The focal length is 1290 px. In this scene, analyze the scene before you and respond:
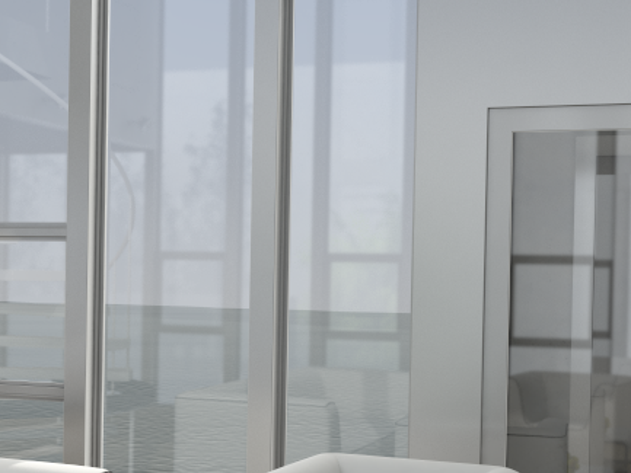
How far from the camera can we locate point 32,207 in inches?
242

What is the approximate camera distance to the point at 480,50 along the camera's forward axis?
214 inches

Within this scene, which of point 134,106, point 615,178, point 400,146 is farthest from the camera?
point 134,106

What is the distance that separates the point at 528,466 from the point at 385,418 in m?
0.65

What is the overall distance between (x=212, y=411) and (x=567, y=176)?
6.17 feet

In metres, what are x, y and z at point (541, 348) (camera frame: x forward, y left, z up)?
(5.36, -0.92, -0.46)

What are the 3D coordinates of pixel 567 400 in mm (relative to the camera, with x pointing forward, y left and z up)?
(5322, -1021, -672)

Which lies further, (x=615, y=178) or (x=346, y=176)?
(x=346, y=176)

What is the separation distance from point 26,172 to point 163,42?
36.3 inches

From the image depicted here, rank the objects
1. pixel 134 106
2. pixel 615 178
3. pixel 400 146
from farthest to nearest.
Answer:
1. pixel 134 106
2. pixel 400 146
3. pixel 615 178

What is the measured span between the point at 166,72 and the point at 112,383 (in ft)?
4.84

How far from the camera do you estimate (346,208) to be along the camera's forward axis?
571 centimetres

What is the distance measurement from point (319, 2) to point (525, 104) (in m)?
1.05

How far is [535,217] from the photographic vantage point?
539 centimetres

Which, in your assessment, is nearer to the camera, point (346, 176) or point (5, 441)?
point (346, 176)

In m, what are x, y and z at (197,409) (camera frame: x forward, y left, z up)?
(5.87, 0.54, -0.80)

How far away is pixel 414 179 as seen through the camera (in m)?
5.62

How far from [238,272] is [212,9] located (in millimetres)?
1208

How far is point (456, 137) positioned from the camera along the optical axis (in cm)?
546

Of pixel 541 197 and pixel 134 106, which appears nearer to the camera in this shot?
pixel 541 197

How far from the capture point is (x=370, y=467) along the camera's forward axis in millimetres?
4828

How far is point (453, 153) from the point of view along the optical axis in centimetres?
546

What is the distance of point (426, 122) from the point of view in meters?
5.50
